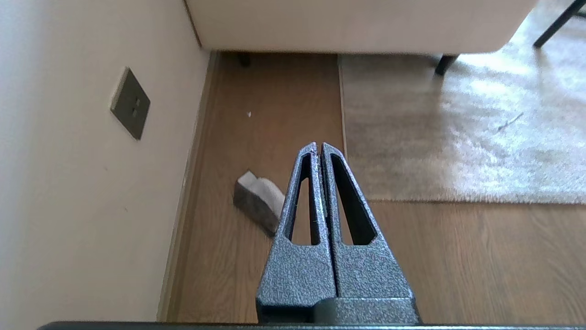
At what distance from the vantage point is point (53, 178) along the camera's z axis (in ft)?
1.041

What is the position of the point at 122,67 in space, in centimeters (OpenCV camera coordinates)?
(-25.5, -15.6, 44.4)

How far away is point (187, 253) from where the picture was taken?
0.708 meters

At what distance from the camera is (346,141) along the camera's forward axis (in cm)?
85.9

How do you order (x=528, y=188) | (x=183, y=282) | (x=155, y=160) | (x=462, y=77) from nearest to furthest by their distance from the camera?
(x=155, y=160) < (x=183, y=282) < (x=528, y=188) < (x=462, y=77)

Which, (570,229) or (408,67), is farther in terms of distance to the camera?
(408,67)

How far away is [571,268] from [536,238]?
3.54 inches

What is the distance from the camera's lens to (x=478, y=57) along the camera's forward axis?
3.319 feet

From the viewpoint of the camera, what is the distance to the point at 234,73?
97.5cm

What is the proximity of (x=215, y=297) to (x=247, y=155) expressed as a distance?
37.2cm

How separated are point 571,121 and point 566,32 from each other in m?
0.420

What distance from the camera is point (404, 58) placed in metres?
1.004

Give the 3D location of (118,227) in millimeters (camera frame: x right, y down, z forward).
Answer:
(-258, 82, 439)

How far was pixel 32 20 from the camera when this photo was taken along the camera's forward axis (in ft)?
0.955

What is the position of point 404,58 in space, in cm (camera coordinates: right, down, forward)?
(37.8, -38.0, 100.2)

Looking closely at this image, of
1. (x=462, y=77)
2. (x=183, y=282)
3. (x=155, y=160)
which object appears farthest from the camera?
(x=462, y=77)

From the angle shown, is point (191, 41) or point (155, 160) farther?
point (191, 41)

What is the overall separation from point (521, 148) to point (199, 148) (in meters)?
0.908

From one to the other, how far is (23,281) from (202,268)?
43.5 cm

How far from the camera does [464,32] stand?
0.762 m

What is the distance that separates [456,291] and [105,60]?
817 mm

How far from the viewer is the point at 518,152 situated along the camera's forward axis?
0.844m

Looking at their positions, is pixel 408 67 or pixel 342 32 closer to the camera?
pixel 342 32
